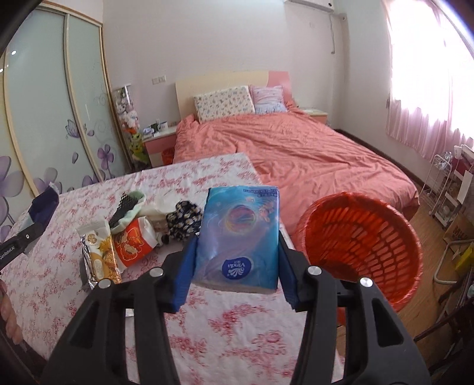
the red basket near (x=354, y=235) → the purple-blue tissue pack near (x=237, y=243) length = 16.8 in.
the purple-blue tissue pack near (x=237, y=243) est. width = 1.9 in.
closer to camera (the red basket near (x=354, y=235) vs the purple-blue tissue pack near (x=237, y=243)) = The purple-blue tissue pack.
